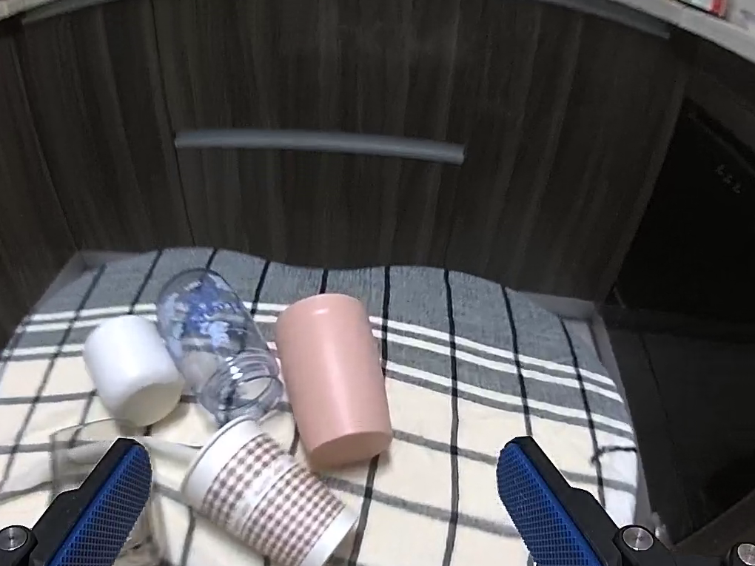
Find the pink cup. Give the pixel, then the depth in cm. x=336, y=382, 29.8 cm
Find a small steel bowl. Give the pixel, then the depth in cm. I can't find the small steel bowl in this picture.
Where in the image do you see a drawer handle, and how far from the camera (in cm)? x=321, y=145, 85.1 cm
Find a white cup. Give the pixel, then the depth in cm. x=132, y=371, 30.5 cm
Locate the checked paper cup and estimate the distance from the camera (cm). x=269, y=500, 24.1 cm
